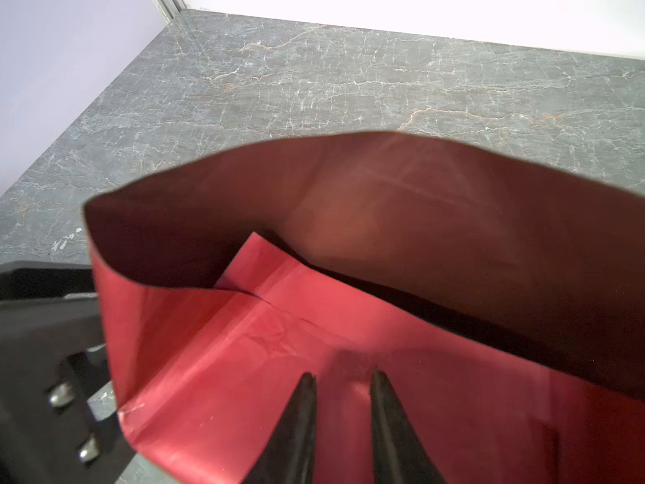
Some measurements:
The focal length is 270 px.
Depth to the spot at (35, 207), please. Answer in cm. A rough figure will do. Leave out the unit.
38
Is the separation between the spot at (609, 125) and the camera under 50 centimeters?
Yes
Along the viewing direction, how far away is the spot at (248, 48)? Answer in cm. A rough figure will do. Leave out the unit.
43
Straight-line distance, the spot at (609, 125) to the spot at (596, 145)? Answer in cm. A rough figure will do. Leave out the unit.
3
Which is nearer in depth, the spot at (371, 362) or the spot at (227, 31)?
spot at (371, 362)
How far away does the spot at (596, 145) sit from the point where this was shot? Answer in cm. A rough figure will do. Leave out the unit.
25
